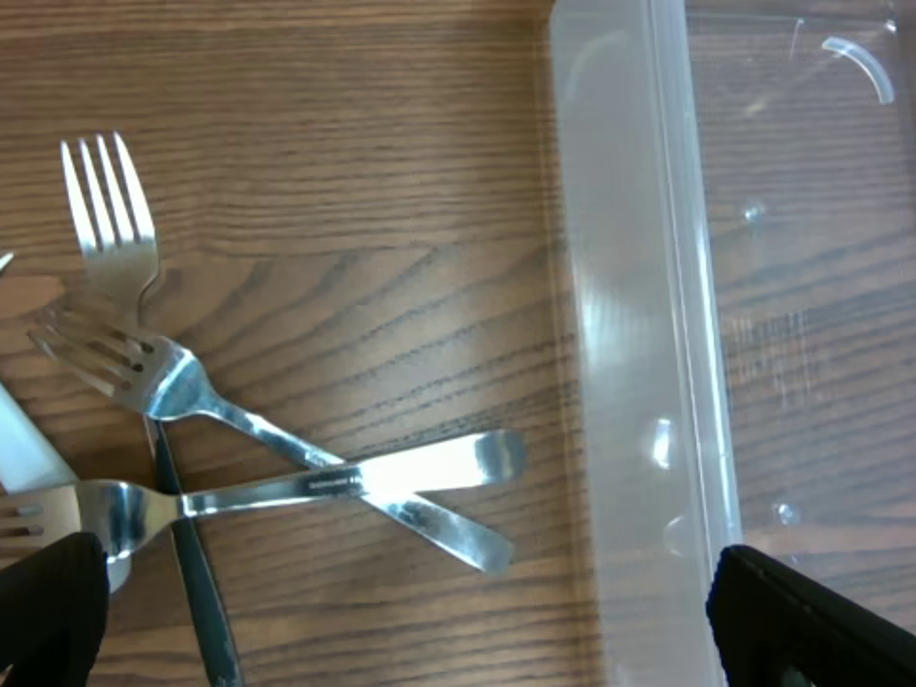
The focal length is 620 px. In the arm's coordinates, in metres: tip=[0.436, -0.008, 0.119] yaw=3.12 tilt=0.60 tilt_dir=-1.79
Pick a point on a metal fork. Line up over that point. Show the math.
Metal fork: at (132, 363)
Spot straight below the gripper: (361, 487)
Offset right in the image ~ -0.079 m
Offset up in the image ~ 0.041 m
Image right, in the arm's axes = (cos(yaw), sin(yaw)) = (cos(3.12), sin(3.12)) = (-1.000, 0.022)
Image up, in the arm's axes = (-sin(yaw), cos(yaw)) = (-0.022, -1.000)
Move = offset right * image right + offset up * image up = -0.079 * (-1.000, 0.022) + 0.041 * (-0.022, -1.000) = (0.078, -0.043) m
Target = tip + move = (0.436, -0.008) + (0.078, -0.043) = (0.514, -0.051) m
Length of the move = sqrt(0.078**2 + (-0.043)**2) = 0.089 m
Lined up already (within 0.02 m)? 0.089 >= 0.02, so no
